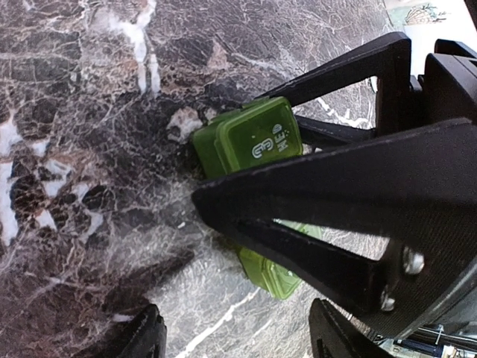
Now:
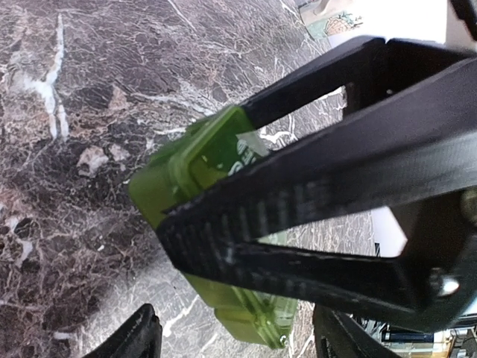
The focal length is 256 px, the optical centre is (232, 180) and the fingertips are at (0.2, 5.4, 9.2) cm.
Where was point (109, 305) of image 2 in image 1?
[179, 287]
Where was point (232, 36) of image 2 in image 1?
[327, 9]
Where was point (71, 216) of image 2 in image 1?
[153, 187]
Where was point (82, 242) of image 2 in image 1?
[162, 217]
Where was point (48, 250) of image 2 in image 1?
[121, 224]
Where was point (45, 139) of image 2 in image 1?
[131, 92]
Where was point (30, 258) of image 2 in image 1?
[99, 233]
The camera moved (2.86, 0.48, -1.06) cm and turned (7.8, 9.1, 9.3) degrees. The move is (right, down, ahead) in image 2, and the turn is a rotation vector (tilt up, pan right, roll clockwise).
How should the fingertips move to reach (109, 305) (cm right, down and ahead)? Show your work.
Same point in image 1: (179, 287)
Lens distortion: too large to triangulate
Estimated depth: about 10.1 cm
Right of the camera: about -5.7 cm
Down from the camera: about 5.9 cm
From the fingertips = (right, down, depth) - fingertips = (-5.7, 5.9, 10.1) - (0.2, 5.4, 9.2) = (-5.9, 0.5, 0.9) cm
Would closing now pinch that exact spot? no
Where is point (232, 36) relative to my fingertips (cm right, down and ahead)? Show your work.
Same point in image 1: (327, 9)
Lens distortion: too large to triangulate
Estimated depth: about 21.4 cm
Right of the camera: about 0.1 cm
Down from the camera: about -13.3 cm
From the fingertips = (right, down, depth) - fingertips = (0.1, -13.3, 21.4) - (0.2, 5.4, 9.2) = (-0.1, -18.7, 12.2) cm
Would closing now pinch that exact spot? no
